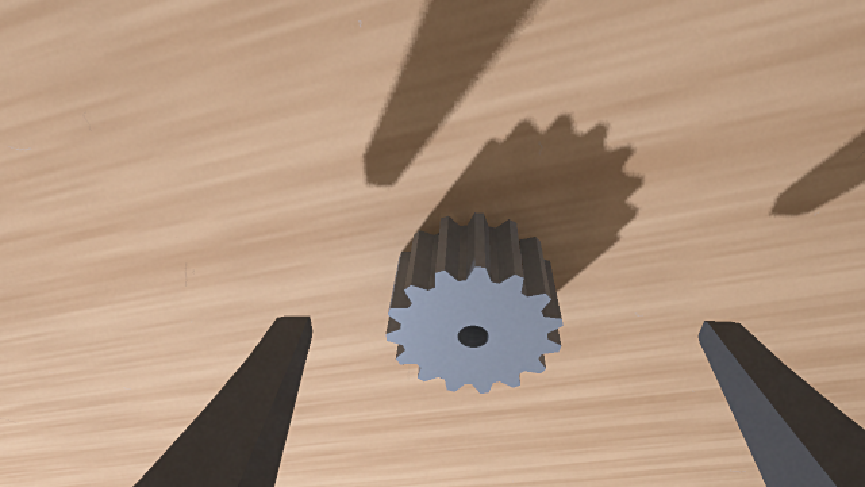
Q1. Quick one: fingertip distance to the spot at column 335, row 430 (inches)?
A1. 4

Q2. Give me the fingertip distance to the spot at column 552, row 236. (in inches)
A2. 1

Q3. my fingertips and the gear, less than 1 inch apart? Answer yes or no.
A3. yes

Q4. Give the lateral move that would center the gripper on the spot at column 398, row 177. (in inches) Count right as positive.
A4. -1

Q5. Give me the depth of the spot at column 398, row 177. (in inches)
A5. 5

